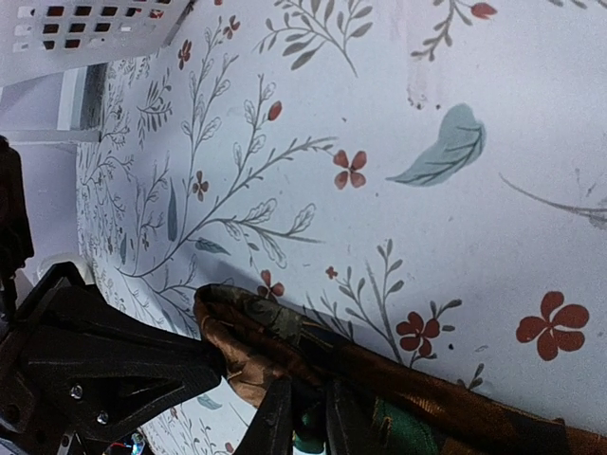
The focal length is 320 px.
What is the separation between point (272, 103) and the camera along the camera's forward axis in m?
0.110

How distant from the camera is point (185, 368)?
0.108 metres

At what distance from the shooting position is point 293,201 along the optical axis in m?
0.107

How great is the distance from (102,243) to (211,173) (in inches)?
9.47

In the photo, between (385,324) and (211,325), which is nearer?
(385,324)

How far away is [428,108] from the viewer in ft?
0.241

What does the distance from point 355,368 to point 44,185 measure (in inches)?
22.82

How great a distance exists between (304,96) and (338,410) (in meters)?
0.093

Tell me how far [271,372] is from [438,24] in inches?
4.45

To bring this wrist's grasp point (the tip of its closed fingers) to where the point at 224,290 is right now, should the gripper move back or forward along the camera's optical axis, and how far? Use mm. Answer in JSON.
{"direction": "forward", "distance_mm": 35}

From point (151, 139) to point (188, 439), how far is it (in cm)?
22.1

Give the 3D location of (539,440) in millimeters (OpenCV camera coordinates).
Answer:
(58, 54, 53)

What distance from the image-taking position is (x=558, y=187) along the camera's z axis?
5.5cm

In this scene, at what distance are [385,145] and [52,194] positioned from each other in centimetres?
57.8

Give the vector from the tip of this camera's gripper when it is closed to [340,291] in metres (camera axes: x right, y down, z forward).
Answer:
(0.009, -0.032, 0.003)

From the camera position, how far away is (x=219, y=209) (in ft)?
0.448

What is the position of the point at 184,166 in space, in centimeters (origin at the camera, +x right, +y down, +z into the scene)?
(-6.2, -3.0, 15.6)

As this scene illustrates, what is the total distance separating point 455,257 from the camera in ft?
0.237

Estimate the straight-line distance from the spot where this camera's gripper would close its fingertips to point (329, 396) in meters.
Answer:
0.017

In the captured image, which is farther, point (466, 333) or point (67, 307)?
point (67, 307)

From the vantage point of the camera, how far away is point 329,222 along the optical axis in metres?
0.097

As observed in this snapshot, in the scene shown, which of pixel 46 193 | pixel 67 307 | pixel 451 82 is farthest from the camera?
pixel 46 193

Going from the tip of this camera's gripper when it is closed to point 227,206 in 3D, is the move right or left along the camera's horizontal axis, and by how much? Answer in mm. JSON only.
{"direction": "left", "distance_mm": 34}

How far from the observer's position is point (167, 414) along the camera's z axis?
223 mm

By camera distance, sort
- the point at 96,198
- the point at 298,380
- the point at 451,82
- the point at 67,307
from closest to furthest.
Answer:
the point at 451,82 < the point at 298,380 < the point at 67,307 < the point at 96,198

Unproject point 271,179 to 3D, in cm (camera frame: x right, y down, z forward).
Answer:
(-1.2, -1.6, 11.3)
